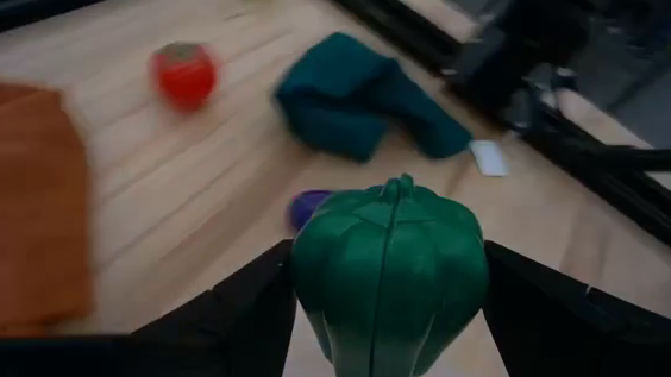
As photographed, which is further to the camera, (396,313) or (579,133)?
(579,133)

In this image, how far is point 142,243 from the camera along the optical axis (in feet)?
0.918

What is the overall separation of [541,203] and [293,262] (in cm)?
40.9

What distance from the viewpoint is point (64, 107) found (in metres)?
0.291

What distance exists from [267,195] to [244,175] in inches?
1.07

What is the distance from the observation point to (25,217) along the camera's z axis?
23.5 cm

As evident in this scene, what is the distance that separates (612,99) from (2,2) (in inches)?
111.32

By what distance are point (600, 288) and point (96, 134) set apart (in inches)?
19.27

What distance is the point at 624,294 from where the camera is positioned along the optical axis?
382mm

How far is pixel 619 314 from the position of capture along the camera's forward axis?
0.061 meters

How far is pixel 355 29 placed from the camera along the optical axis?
503mm

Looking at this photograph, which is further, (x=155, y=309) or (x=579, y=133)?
(x=579, y=133)

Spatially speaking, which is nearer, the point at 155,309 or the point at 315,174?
the point at 155,309

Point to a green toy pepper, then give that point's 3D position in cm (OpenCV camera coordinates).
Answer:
(388, 280), at (1.1, 1.9, 7.9)

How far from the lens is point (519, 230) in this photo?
39.0 centimetres

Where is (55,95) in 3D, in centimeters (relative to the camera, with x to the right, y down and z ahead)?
(-20.2, -6.7, 28.6)

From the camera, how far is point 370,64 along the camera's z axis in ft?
1.217

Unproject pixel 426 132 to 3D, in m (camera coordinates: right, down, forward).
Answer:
(0.095, -0.058, 0.397)
